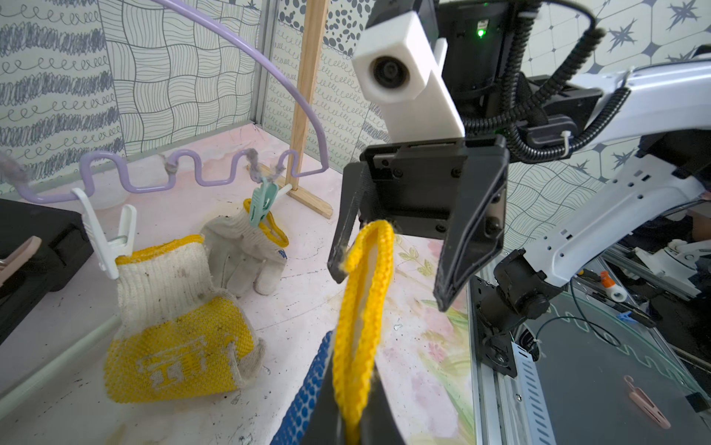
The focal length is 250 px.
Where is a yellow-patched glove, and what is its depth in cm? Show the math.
Pixel: (186, 348)
Opposite edges: (164, 244), (189, 397)
Size in pixels = √((189 − 164)² + (397 − 244)²) = 155 px
Actual size ≈ 14.1 cm
Distance = focal length × actual size / size in pixels = 250 × 14.1 / 155 = 22.7 cm
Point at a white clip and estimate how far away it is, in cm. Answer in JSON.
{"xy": [109, 249], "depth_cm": 19.4}
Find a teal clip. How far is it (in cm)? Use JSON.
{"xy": [265, 192], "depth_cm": 26.9}
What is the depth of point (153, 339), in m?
0.227
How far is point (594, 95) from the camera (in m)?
0.216
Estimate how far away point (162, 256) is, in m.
0.221
